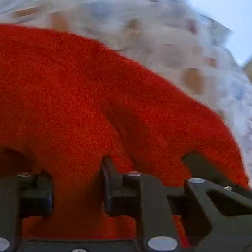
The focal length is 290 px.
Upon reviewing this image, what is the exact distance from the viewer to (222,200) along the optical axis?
93 mm

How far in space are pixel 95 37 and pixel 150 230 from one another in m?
0.418

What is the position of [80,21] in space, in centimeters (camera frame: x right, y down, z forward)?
(-7.1, -16.9, 43.8)

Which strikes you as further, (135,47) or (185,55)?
(185,55)

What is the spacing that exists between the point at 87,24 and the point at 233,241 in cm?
43.9

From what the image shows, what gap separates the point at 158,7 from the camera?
0.555 meters

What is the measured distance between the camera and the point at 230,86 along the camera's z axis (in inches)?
27.90

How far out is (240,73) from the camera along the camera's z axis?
2.638 ft

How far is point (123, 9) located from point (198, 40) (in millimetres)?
234

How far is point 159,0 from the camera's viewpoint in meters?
0.564

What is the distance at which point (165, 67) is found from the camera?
0.536 meters

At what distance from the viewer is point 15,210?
77mm

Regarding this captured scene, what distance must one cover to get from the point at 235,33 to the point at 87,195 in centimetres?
157.6

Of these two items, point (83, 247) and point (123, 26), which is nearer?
point (83, 247)

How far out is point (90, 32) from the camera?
17.62 inches

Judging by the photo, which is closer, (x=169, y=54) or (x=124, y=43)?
(x=124, y=43)

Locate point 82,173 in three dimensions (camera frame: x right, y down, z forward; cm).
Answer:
(-2.0, 2.2, 12.9)
